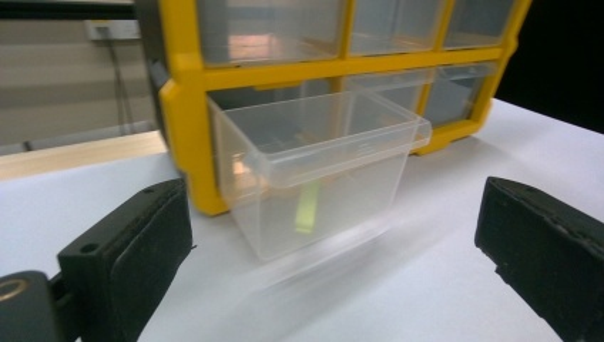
Find the small green strip. Give the pixel, then the depth in mm. x=306, y=207, 189 mm
